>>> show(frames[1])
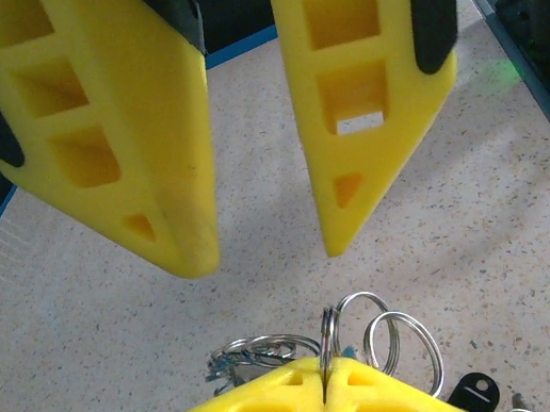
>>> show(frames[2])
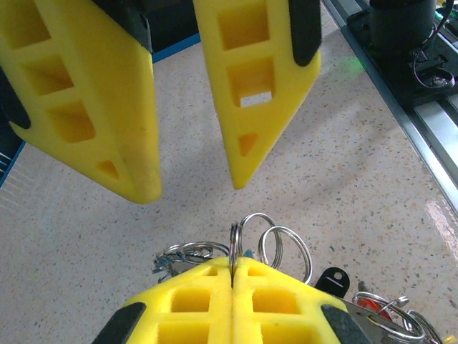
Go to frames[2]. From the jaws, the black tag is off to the right as seen in the photo.
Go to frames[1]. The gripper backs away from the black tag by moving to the left.
